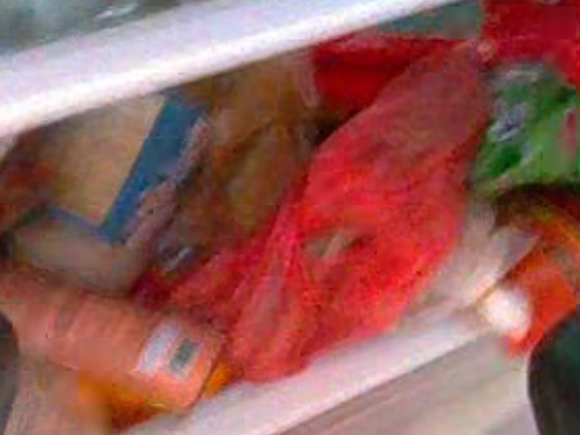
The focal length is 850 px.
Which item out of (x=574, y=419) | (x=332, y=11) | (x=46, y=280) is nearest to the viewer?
(x=574, y=419)

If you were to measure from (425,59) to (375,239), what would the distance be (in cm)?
9.8

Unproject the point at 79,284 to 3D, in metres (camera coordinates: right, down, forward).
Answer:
(-0.106, 0.034, 0.416)

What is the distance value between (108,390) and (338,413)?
13.9 centimetres

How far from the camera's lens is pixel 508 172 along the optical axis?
450 millimetres

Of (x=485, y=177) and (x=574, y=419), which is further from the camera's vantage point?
(x=485, y=177)

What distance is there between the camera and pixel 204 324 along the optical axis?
16.99 inches

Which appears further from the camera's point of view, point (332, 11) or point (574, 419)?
point (332, 11)

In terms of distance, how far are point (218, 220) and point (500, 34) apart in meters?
0.17

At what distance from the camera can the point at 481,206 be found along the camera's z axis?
0.46m

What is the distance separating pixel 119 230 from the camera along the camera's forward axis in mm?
427

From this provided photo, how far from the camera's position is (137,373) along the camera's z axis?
15.96 inches

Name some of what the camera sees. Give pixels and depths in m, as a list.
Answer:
- orange packet (96, 336): 0.401 m

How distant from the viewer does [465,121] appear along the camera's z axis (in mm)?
445

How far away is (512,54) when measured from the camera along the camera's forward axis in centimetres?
44.9

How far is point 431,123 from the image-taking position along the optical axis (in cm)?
43.9

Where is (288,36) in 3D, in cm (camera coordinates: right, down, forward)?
(-0.1, -5.8, 28.3)

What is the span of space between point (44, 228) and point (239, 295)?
0.345ft
